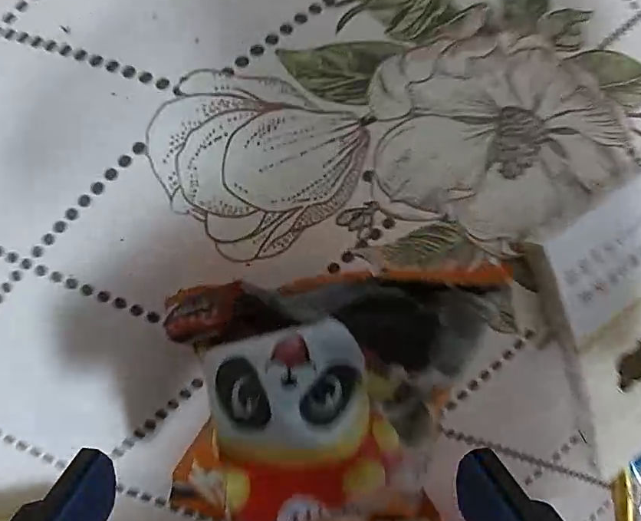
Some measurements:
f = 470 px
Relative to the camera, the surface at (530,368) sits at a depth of 14.2cm.
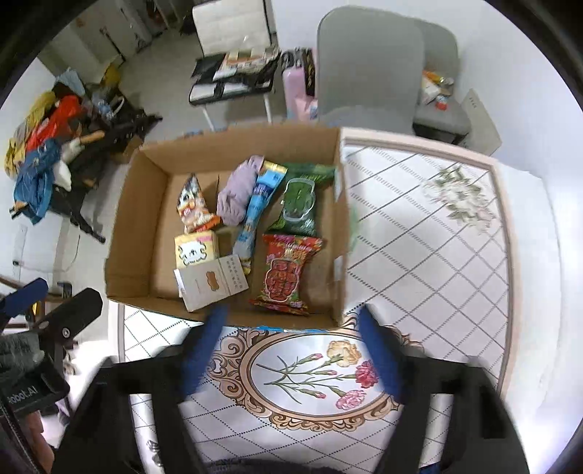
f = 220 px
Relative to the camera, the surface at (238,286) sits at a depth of 31.6cm.
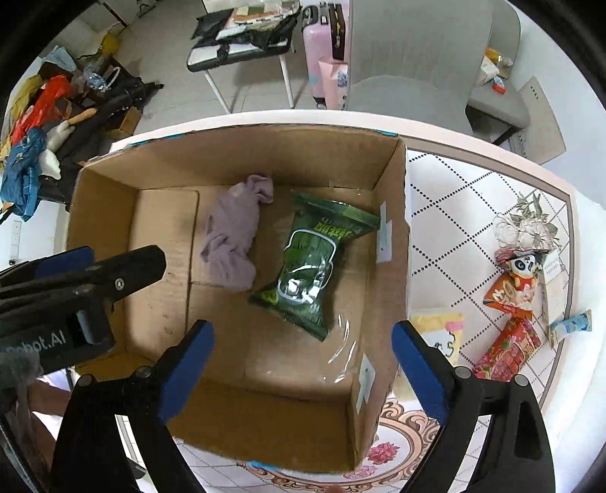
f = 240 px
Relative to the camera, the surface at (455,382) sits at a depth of 6.1cm.
